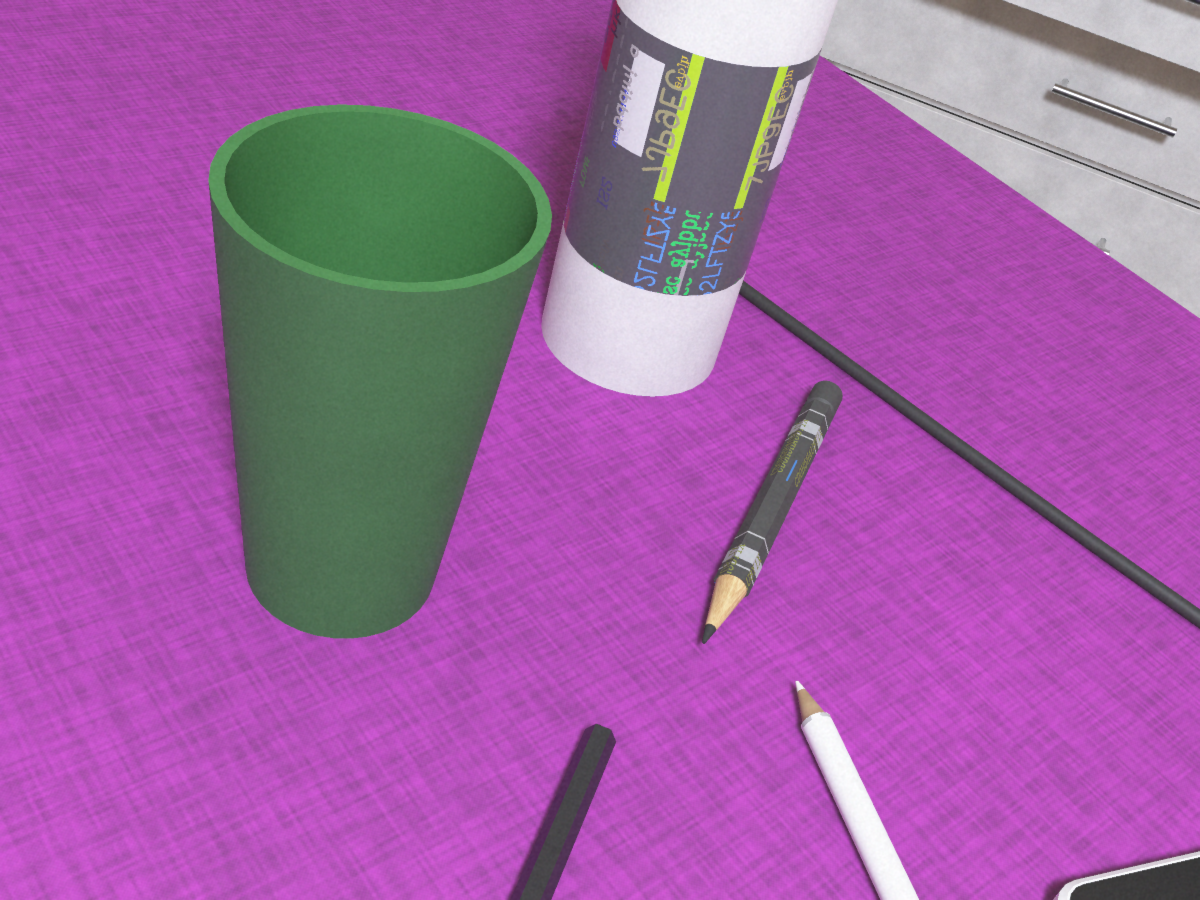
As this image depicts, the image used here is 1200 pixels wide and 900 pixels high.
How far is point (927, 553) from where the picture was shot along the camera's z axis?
1.296 ft

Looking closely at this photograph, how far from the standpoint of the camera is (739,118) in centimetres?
35.9

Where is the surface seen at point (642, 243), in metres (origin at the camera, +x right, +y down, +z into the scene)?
(0.012, -0.060, 0.386)

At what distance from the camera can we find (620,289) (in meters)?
0.398

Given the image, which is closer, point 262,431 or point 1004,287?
point 262,431

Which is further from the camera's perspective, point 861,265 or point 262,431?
point 861,265

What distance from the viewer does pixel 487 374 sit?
27.9 centimetres

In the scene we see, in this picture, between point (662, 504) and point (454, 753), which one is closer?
point (454, 753)

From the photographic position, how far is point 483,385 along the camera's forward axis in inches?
11.07

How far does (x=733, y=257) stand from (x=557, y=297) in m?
0.059

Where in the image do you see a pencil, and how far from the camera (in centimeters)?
[772, 504], 38.2 centimeters

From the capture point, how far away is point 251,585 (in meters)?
0.330

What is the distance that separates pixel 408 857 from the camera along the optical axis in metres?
0.287

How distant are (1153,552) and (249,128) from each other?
30.3 cm

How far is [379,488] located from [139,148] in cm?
24.3

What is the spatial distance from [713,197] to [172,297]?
0.170 m

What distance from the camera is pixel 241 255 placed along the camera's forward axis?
0.252 m

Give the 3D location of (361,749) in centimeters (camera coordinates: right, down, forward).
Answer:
(-5.5, 6.9, 30.4)
